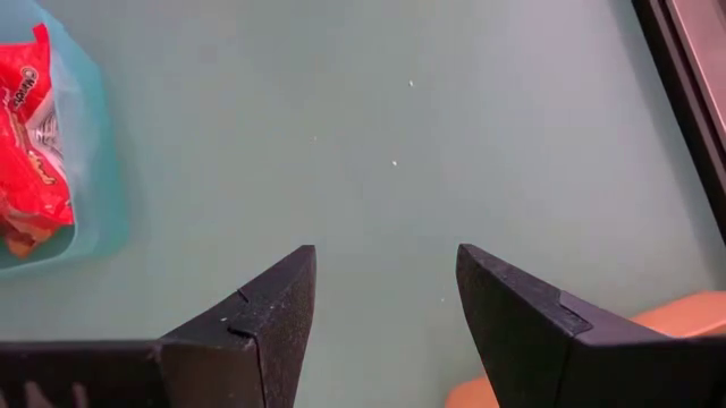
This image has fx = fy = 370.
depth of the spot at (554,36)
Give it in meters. Roughly 0.326 meters.
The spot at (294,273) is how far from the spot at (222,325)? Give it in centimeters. About 2.4 centimeters.
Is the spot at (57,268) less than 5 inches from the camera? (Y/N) N
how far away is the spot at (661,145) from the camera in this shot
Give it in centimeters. That's 31.0 centimeters.
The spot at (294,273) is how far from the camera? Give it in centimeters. Somewhere near 8.5 centimeters.
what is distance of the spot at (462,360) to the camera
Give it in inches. It's 11.4 inches away.
